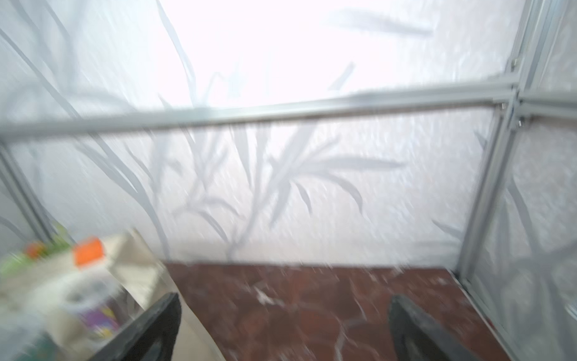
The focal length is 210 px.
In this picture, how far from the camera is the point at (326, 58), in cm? 41
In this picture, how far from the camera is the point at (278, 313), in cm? 44
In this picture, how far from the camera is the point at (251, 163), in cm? 51
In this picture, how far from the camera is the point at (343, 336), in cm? 39
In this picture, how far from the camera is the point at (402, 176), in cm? 49
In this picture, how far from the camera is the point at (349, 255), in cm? 58
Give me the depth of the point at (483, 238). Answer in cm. 48
